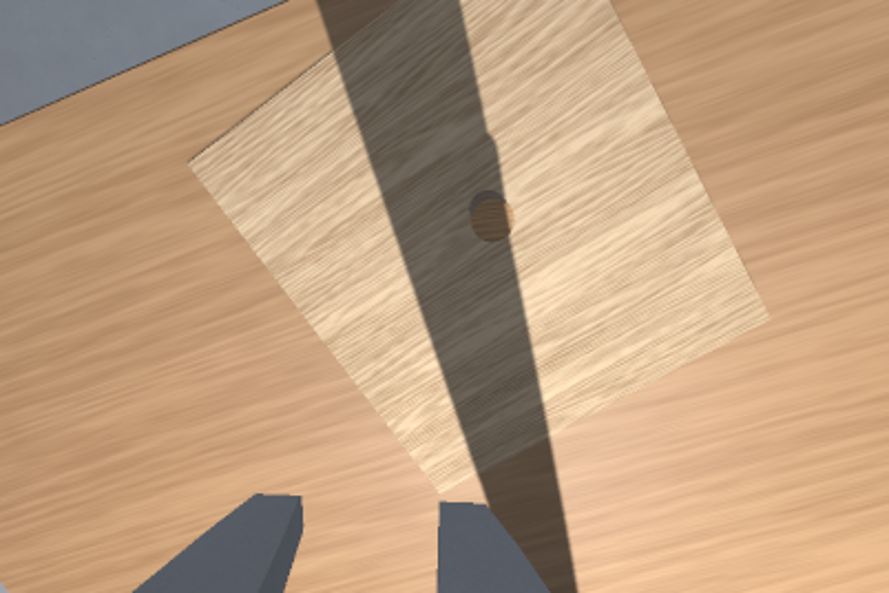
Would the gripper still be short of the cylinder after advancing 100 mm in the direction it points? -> yes
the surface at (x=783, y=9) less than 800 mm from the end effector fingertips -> yes
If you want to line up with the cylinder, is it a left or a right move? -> That's right.
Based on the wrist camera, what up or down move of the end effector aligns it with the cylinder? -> You need 6 mm up.
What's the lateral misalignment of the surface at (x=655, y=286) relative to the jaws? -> My estimate is 159 mm to the right.
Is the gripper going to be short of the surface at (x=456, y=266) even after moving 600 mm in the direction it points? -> no
